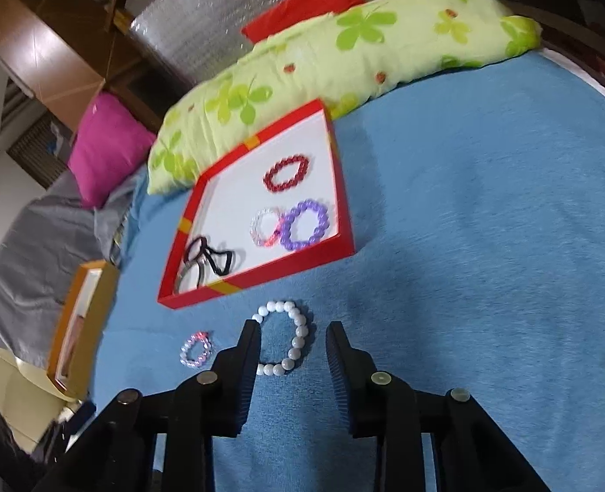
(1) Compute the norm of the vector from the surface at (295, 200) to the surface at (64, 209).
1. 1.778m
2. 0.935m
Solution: 2
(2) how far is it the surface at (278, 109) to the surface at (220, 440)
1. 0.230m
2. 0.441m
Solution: 2
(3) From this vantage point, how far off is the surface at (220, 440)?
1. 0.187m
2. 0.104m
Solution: 1
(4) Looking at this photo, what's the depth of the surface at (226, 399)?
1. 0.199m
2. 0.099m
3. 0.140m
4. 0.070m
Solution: 4
